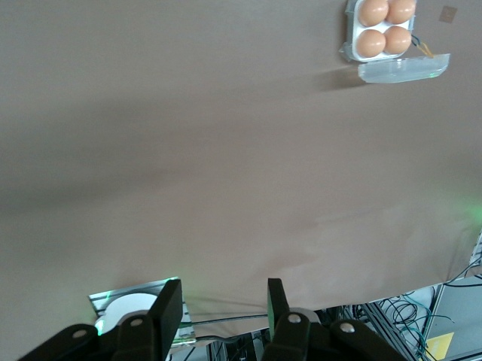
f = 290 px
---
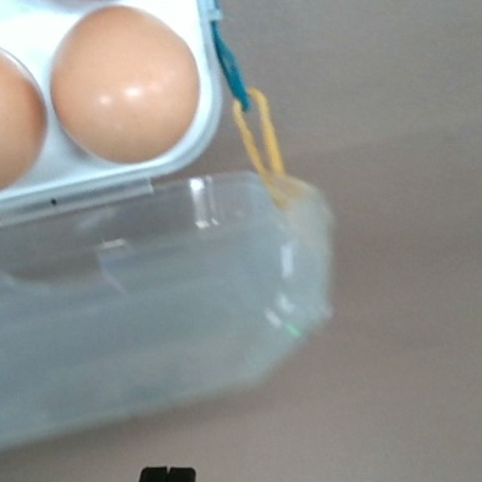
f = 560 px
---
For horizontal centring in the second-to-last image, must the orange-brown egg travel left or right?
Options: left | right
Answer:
left
